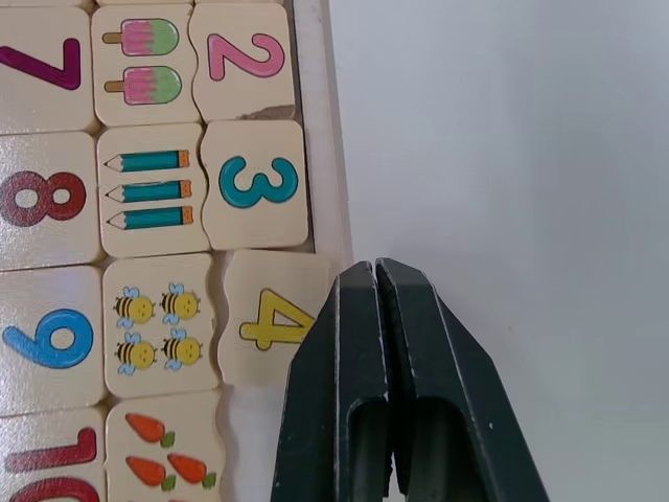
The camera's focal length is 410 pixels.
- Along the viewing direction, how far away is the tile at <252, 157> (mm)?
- 111 millimetres
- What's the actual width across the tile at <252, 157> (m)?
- 0.03 metres
